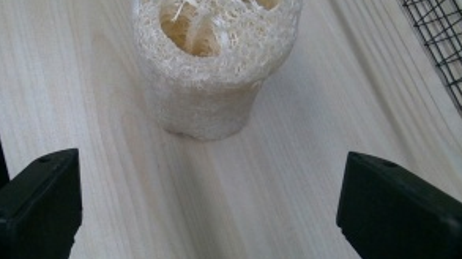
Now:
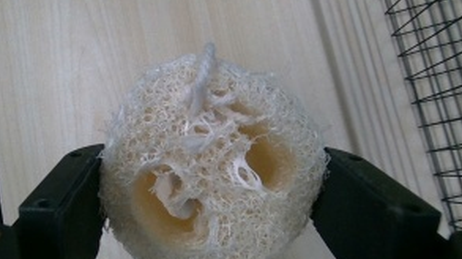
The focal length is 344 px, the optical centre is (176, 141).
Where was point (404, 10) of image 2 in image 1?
out of view
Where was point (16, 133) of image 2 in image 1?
[11, 56]
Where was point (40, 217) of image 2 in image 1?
on the gripper
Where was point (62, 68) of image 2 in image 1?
out of view
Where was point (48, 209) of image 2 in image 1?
on the gripper
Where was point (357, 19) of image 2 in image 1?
out of view
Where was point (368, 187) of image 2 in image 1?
on the gripper
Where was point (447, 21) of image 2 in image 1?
out of view
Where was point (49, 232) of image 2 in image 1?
on the gripper
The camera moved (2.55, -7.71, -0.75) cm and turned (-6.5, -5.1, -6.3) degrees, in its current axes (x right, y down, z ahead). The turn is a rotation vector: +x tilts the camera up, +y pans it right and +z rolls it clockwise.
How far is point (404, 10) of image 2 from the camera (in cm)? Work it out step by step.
Same point in image 1: out of view, so can't triangulate
Depth by eye ≈ 19.2 cm
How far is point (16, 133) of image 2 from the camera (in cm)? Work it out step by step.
Same point in image 1: (11, 56)
Lens distortion: small
Without the rotation = (11, 56) rotated by (6.5, 5.1, 6.3) degrees = (54, 1)
Parallax in y = 1 - 133 = -132 px
Pixels from centre = 1 - 141 = -140 px
Depth = (focal length × move down - pixels from centre × move ahead) / parallax = (344 × (-7.71) - (-140) × (-0.75)) / (-132) = (-2652.24 - 105) / (-132) = -2757.24 / (-132) = 20.9 cm
